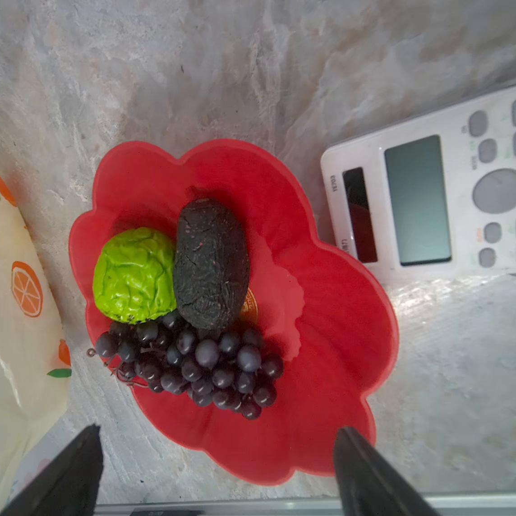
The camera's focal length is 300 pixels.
The span of the dark avocado along its longest direction is 3.3 in.
In reality, the dark avocado is 2.0 in wide.
Measured from the camera, the red flower-shaped dish is 7.5 in away.
From the look of it, the dark avocado is 7.4 in from the camera.
